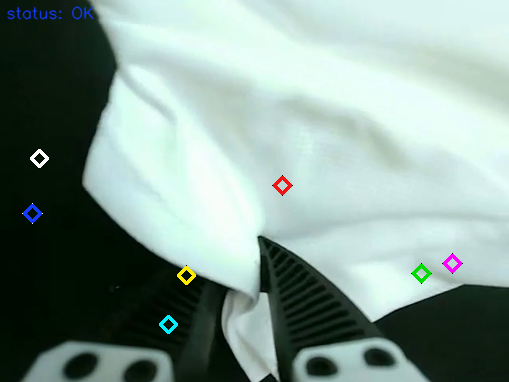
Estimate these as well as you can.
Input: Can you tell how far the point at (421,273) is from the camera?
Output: approximately 132mm
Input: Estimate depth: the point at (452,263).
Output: approximately 129mm
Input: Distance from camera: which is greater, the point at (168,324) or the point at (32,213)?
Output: the point at (32,213)
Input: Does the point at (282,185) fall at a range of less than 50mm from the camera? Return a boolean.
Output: false
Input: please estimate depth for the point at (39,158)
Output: approximately 112mm
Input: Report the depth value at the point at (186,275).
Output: approximately 106mm
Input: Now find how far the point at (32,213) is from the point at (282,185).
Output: approximately 82mm
